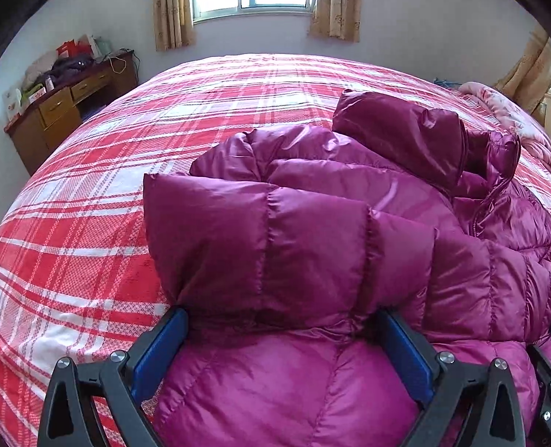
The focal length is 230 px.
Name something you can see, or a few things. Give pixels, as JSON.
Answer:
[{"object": "wooden desk", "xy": [69, 100]}, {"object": "bed", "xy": [76, 229]}]

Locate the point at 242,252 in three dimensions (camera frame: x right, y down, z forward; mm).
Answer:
(-12, 11, 85)

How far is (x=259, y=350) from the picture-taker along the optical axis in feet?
0.269

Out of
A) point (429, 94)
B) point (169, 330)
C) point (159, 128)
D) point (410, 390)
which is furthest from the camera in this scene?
point (429, 94)

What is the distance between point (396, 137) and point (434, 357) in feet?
0.474

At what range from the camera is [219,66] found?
576mm

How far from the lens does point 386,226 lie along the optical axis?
91mm

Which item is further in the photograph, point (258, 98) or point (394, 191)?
point (258, 98)

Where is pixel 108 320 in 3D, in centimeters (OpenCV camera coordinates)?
(-9.8, 5.4, 9.7)

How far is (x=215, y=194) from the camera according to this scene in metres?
0.088

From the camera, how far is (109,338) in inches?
3.52

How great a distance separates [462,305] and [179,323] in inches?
5.47

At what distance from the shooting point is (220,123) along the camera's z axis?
24.4cm

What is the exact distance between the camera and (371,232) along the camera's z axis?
0.295ft

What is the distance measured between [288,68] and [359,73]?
237 millimetres

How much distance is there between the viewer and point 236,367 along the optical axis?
77 mm

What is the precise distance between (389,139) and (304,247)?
0.118 metres

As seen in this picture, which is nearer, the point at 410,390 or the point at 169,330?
the point at 410,390
